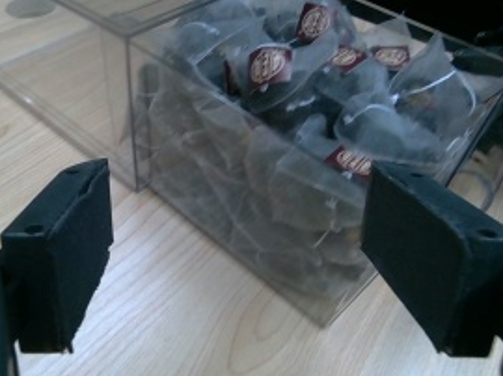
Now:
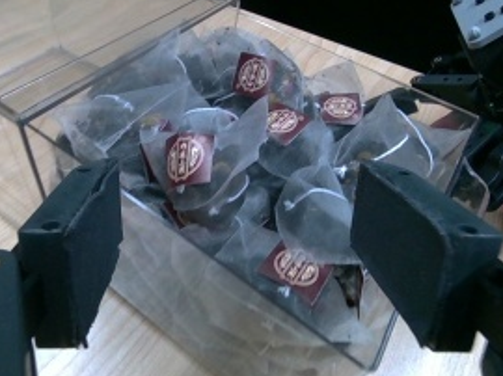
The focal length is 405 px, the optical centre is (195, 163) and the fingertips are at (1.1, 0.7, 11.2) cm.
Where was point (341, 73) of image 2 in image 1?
[393, 28]
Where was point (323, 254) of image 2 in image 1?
[378, 154]
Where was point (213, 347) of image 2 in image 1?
[270, 250]
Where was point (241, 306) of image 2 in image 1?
[307, 188]
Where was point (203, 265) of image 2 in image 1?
[277, 154]
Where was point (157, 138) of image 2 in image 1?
[240, 55]
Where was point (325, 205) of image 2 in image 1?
[380, 118]
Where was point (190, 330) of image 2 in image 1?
[250, 235]
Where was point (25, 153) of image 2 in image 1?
[124, 67]
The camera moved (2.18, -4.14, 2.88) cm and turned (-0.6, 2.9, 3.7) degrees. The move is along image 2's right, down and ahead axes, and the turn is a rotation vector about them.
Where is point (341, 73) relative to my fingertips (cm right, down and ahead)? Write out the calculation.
Same point in image 1: (393, 28)
Lens distortion: small
Corrected for the turn = (393, 28) rotated by (0.6, -2.9, -3.7) degrees = (360, 15)
Disparity in y = 15 − 73 = -58 px
Pixels from centre = 15 − 163 = -148 px
Depth = (focal length × move down − pixels from centre × move ahead) ÷ disparity = (405 × (-4.14) − (-148) × 2.88) ÷ (-58) = (-1676.7 − (-426.24)) ÷ (-58) = -1250.46 ÷ (-58) = 21.6 cm
Right of the camera = (x − centre x) × depth ÷ focal length = (341 − 195) × 21.6 ÷ 405 = 7.8 cm
Down from the camera = (y − centre y) × depth ÷ focal length = (73 − 163) × 21.6 ÷ 405 = -4.8 cm
From the fingertips = (right, down, depth) − fingertips = (7.8, -4.8, 21.6) − (1.1, 0.7, 11.2) = (6.7, -5.5, 10.4) cm
Between the fingers? no
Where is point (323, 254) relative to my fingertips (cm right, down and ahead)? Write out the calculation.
Same point in image 1: (378, 154)
Lens distortion: small
Corrected for the turn = (378, 154) rotated by (0.6, -2.9, -3.7) degrees = (353, 139)
Disparity in y = 139 − 254 = -115 px
Pixels from centre = 139 − 163 = -24 px
Depth = (focal length × move down − pixels from centre × move ahead) ÷ disparity = (405 × (-4.14) − (-24) × 2.88) ÷ (-115) = (-1676.7 − (-69.12)) ÷ (-115) = -1607.58 ÷ (-115) = 14.0 cm
Right of the camera = (x − centre x) × depth ÷ focal length = (323 − 195) × 14.0 ÷ 405 = 4.4 cm
Down from the camera = (y − centre y) × depth ÷ focal length = (254 − 163) × 14.0 ÷ 405 = 3.1 cm
From the fingertips = (right, down, depth) − fingertips = (4.4, 3.1, 14.0) − (1.1, 0.7, 11.2) = (3.3, 2.4, 2.8) cm
Between the fingers? no
